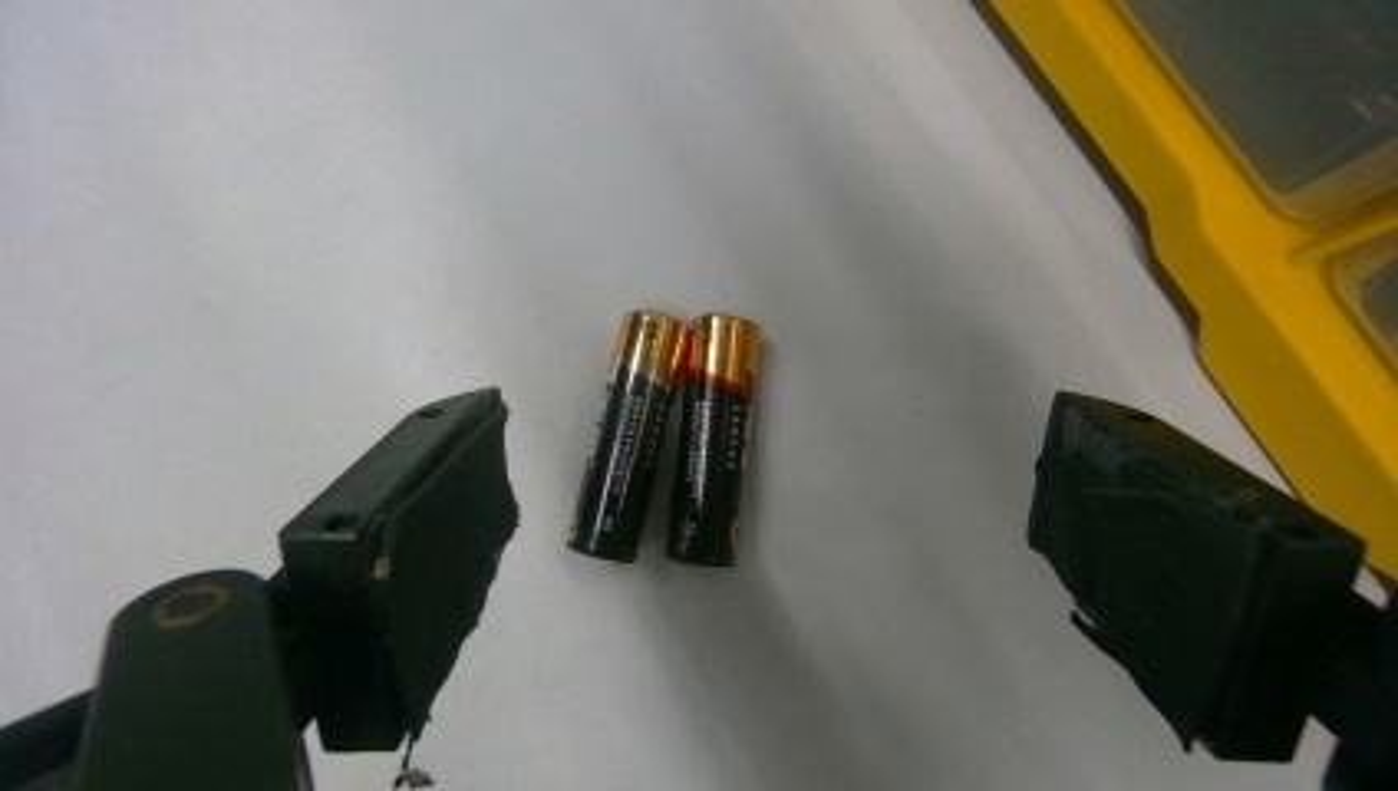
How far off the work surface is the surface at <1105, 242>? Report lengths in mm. The surface at <1105, 242> is 0 millimetres above the work surface.
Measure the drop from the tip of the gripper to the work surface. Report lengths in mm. The tool tip's height over the work surface is 40 millimetres.
